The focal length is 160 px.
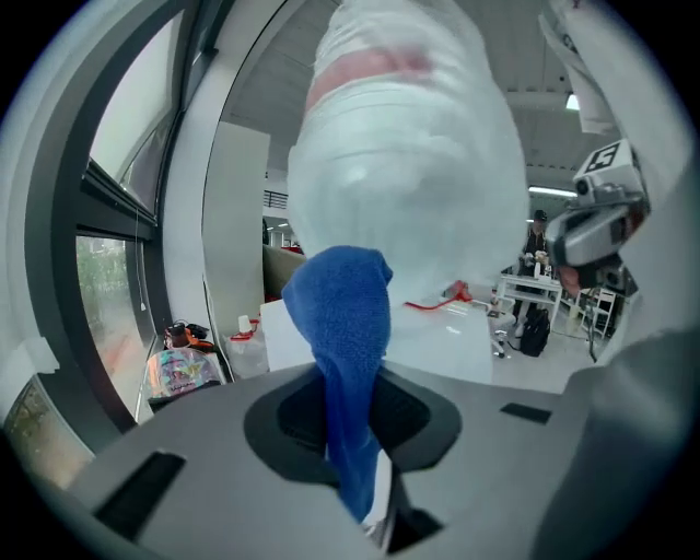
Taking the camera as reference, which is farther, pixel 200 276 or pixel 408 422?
pixel 200 276

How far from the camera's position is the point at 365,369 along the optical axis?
80 mm

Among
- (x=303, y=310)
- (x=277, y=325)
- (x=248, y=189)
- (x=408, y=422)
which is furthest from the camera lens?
(x=248, y=189)

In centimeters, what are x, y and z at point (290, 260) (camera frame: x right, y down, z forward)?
(-39.8, -12.1, 106.2)

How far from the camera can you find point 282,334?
0.22 meters

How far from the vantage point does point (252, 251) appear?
1.05 m

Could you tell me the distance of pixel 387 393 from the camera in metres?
0.07

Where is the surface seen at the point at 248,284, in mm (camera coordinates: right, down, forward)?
(-706, 42, 1048)

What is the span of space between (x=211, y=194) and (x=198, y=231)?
0.25 meters

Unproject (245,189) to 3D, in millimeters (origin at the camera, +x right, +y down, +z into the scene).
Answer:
(-718, -615, 945)

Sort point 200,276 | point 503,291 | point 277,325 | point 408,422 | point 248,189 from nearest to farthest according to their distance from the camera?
1. point 408,422
2. point 277,325
3. point 200,276
4. point 248,189
5. point 503,291

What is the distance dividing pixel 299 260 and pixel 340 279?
3.208 ft

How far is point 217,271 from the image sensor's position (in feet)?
2.87

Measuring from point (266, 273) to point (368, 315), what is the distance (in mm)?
1376

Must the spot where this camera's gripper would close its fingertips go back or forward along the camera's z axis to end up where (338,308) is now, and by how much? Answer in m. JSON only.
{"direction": "back", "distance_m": 0.020}

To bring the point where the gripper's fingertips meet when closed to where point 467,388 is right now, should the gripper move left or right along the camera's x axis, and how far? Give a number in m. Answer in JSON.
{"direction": "right", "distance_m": 0.043}

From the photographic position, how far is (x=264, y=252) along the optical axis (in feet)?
3.89

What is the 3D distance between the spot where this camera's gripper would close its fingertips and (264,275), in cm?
139.1

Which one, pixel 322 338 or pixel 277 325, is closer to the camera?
pixel 322 338

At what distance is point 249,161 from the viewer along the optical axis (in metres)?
0.92

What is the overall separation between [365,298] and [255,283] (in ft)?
3.97

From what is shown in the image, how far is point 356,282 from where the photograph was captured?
9.5cm

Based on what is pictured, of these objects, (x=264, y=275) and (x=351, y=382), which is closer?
(x=351, y=382)

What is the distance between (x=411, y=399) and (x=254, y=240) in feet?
4.12

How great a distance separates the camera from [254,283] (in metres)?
1.08

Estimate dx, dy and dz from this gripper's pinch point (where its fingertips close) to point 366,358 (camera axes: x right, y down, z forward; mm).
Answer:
(1, -12, -29)
